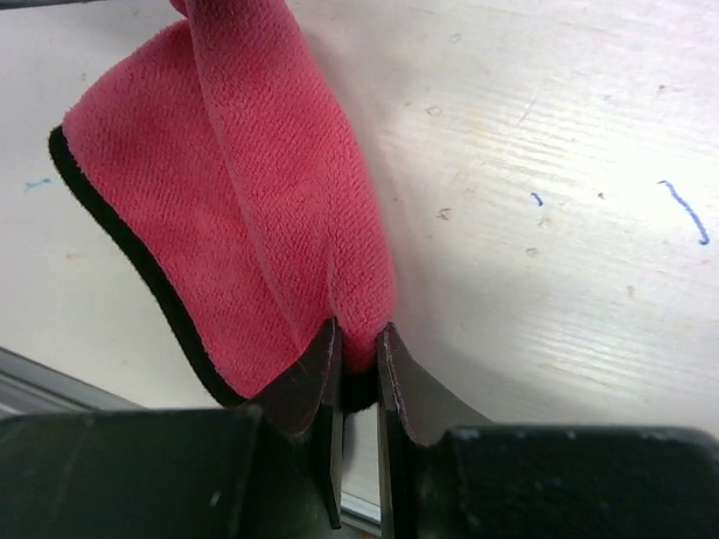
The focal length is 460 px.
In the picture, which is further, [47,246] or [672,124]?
[47,246]

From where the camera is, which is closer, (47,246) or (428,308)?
(428,308)

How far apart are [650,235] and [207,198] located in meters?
0.150

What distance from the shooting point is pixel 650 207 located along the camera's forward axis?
0.473ft

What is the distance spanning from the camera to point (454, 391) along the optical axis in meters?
0.165

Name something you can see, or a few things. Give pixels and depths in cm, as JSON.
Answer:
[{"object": "towel", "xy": [251, 190], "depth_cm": 14.8}]

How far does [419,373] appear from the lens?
10.1 centimetres

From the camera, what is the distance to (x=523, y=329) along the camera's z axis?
157mm

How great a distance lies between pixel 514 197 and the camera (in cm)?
15.5

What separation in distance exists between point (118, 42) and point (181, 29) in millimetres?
58

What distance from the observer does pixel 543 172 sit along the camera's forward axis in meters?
0.152

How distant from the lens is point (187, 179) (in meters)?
0.165

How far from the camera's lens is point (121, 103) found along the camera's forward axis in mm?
161

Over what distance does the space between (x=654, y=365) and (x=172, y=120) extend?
0.184 meters

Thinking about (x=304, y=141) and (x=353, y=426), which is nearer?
(x=304, y=141)

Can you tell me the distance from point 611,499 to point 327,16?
17.8cm

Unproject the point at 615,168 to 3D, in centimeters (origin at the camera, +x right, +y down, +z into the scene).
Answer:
(8.3, -3.3, 14.6)

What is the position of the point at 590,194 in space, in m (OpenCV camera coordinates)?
(0.075, -0.025, 0.149)
